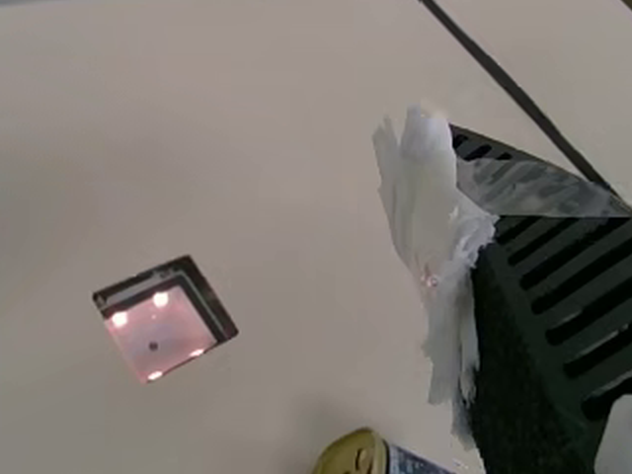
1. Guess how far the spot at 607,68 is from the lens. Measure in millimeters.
roughly 685 millimeters
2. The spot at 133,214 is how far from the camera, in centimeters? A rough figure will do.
roughly 40 centimeters
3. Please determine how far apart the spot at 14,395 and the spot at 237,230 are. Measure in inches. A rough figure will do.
roughly 6 inches
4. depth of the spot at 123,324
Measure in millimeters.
roughly 368 millimeters
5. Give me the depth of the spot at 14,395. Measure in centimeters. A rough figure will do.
roughly 33 centimeters
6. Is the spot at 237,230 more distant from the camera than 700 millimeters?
no
